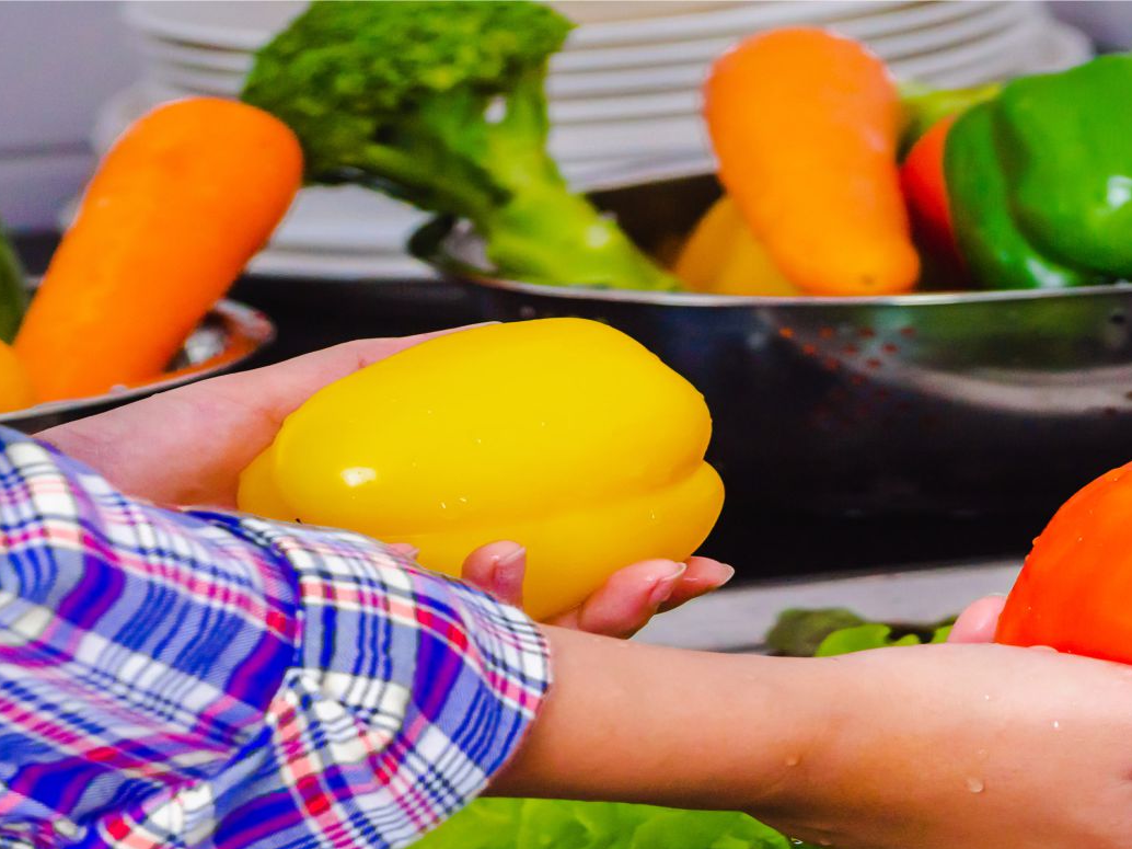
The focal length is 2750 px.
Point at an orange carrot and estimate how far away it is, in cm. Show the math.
Location: (158, 244)
Opposite edges: (37, 396), (261, 112)
Apparent size = √((261 − 37)² + (396 − 112)²) = 362 px
Physical size ≈ 9.4 cm
Depth = focal length × physical size ÷ apparent size = 2750 × 9.4 ÷ 362 = 71.4 cm
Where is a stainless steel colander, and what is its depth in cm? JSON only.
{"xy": [992, 368], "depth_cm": 65.1}
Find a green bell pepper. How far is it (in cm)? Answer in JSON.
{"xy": [1124, 175], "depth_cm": 65.8}
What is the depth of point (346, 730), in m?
0.449
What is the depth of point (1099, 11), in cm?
97.3
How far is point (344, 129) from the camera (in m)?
0.718
